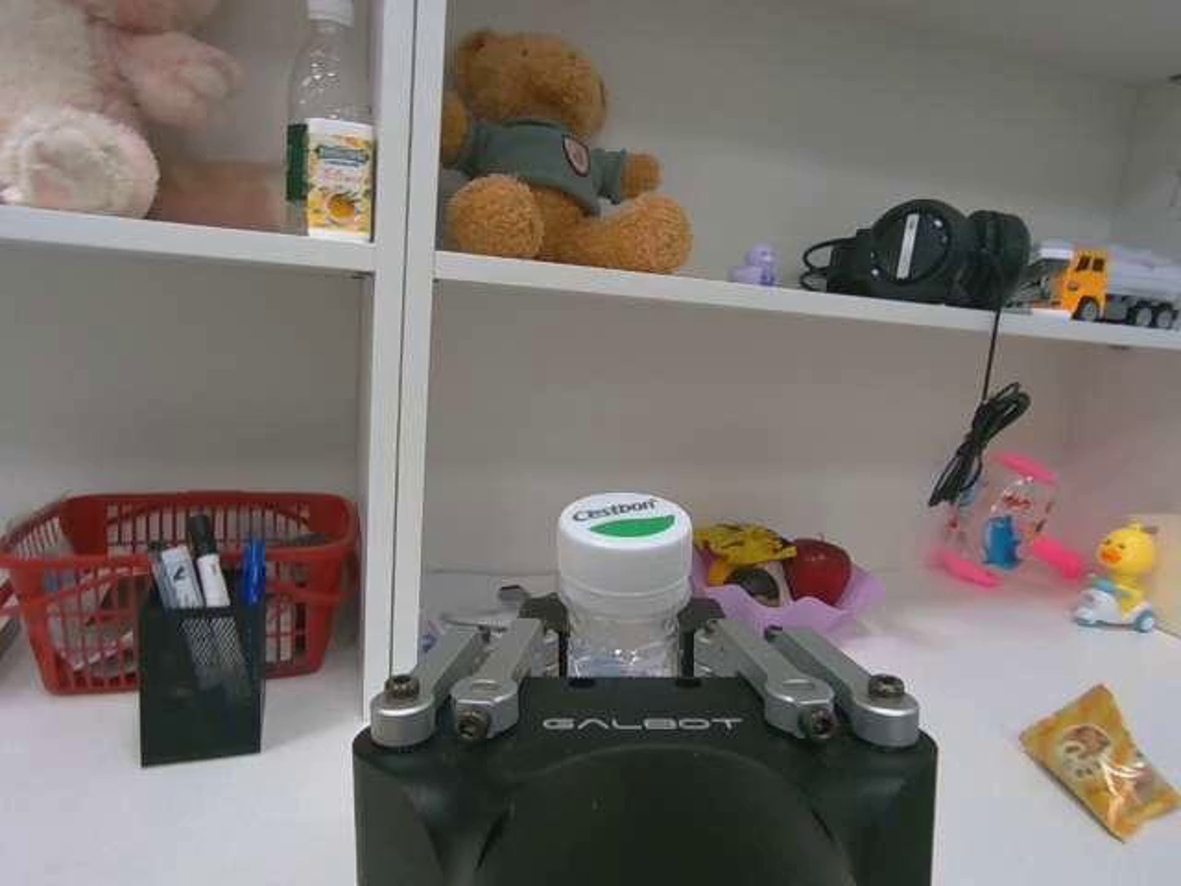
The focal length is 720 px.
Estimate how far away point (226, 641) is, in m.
0.467
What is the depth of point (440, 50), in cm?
46.0
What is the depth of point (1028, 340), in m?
0.977
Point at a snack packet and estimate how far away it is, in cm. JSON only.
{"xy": [1097, 748], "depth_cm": 51.1}
